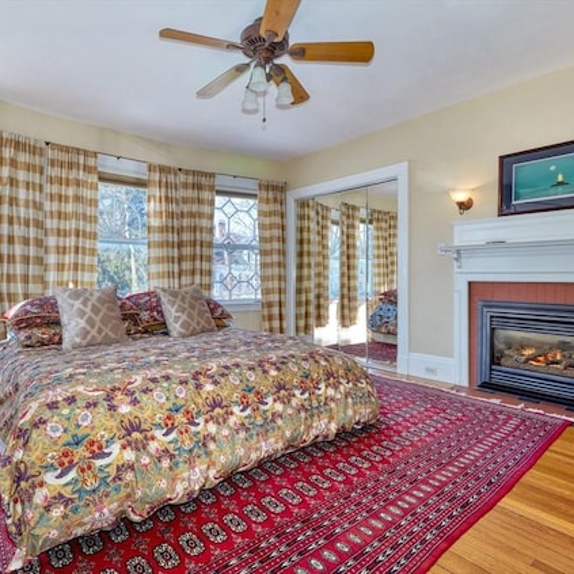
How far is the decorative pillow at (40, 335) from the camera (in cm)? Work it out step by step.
Endpoints: (13, 337), (61, 334)
Physical size ≈ 34.0 cm
Size in the image = √((61 - 13)² + (337 - 334)²) = 48 px
Focal length ≈ 390 px
Distance = focal length · physical size / size in the image = 390 · 34.0 / 48 = 276.2 cm
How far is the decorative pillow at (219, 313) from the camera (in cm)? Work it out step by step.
Endpoints: (209, 297), (222, 328)
Physical size ≈ 30.8 cm
Size in the image = √((222 - 209)² + (328 - 297)²) = 34 px
Distance = focal length · physical size / size in the image = 390 · 30.8 / 34 = 353.3 cm
